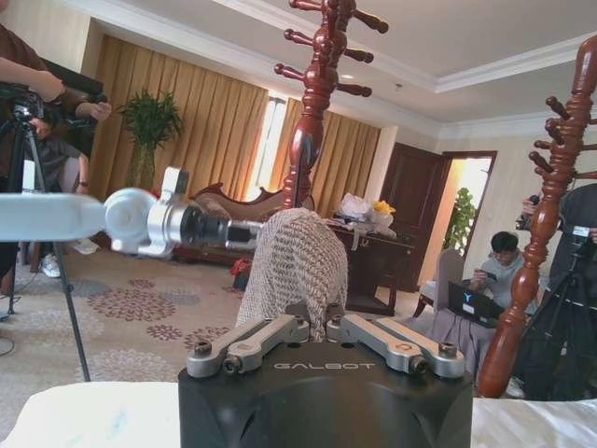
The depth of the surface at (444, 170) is 517.1 cm.
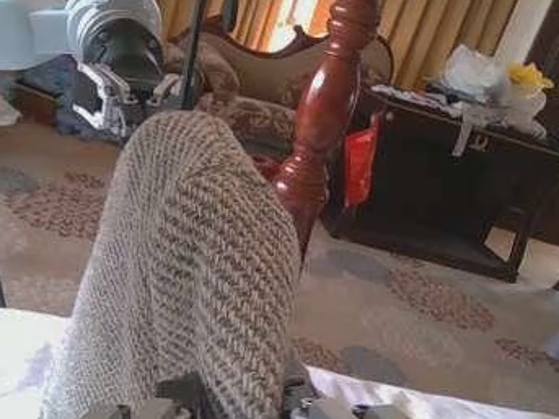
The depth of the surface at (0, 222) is 244.3 cm.
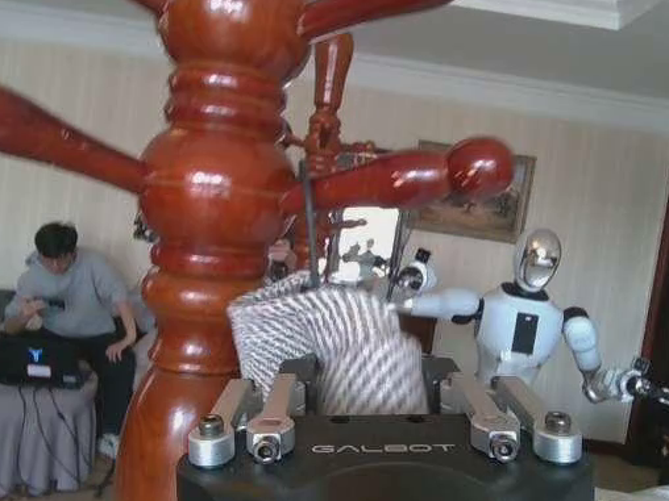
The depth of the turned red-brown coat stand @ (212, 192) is 25.9 cm.
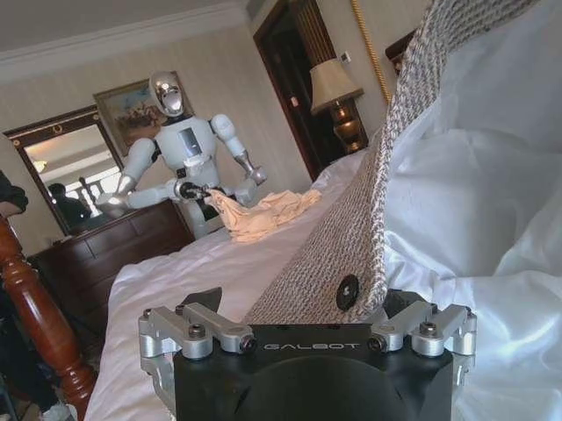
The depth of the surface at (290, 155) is 396.1 cm.
